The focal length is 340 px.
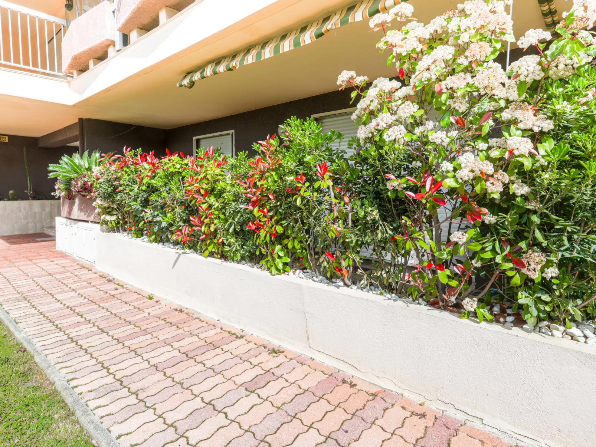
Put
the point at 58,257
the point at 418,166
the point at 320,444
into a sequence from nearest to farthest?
the point at 320,444, the point at 418,166, the point at 58,257

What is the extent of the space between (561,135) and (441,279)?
120cm

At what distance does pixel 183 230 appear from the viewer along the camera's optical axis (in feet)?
15.2

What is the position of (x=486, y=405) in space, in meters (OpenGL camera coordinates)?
(1.28, -1.24, -2.34)

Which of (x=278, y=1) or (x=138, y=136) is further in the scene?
(x=138, y=136)

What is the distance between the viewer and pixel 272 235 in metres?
3.62

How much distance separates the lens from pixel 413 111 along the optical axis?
2.46 metres

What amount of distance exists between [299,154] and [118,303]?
3518mm

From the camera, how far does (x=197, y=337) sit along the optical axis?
3.82 metres

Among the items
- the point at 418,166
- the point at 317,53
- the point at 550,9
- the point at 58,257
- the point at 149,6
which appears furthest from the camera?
the point at 58,257

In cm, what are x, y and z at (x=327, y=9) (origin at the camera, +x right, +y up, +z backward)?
(31, 229, -367)

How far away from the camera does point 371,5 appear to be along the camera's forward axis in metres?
3.14

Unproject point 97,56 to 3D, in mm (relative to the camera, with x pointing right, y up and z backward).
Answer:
(-4402, 3665, -7551)

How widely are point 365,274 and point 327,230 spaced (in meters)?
0.53

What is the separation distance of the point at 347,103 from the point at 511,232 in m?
4.47

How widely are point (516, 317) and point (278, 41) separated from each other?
12.1ft

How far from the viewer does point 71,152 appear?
528 inches

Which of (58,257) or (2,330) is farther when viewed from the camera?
(58,257)

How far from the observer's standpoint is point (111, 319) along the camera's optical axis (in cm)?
436

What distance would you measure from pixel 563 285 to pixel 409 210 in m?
1.13

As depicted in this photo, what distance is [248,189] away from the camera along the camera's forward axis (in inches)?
148

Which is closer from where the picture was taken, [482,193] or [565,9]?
[482,193]

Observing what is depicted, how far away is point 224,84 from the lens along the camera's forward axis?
612 cm
